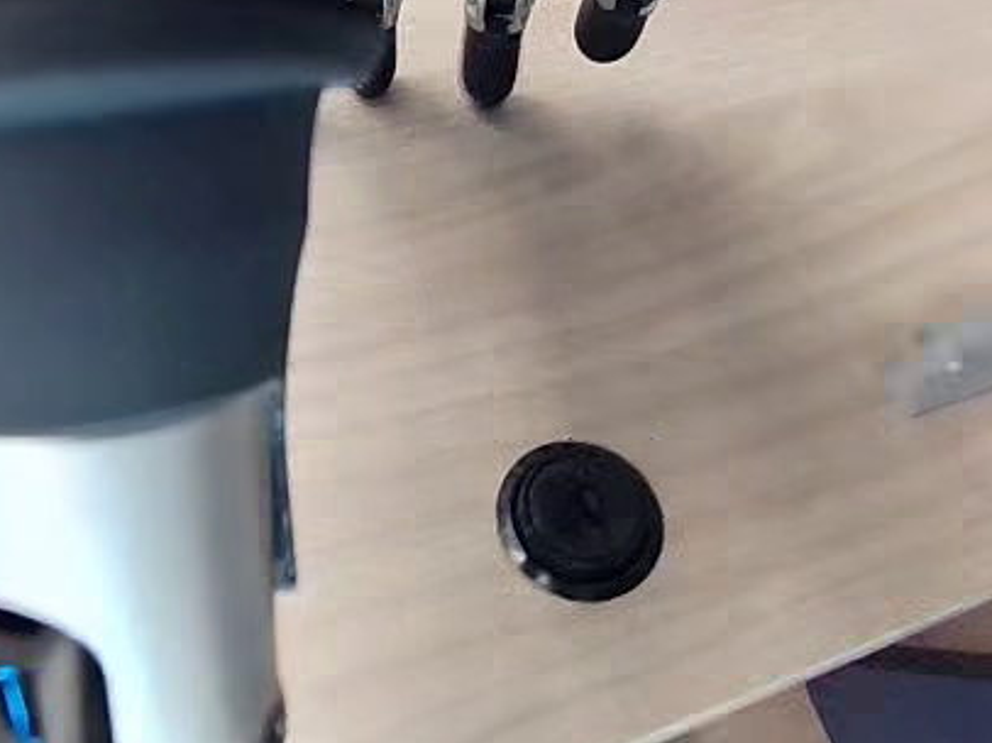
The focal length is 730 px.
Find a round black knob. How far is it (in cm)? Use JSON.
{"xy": [582, 519], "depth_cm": 15.7}
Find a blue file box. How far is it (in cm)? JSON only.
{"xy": [990, 734], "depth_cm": 40.7}
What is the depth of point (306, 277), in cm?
17.4
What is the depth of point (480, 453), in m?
0.17
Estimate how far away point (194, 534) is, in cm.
5.8
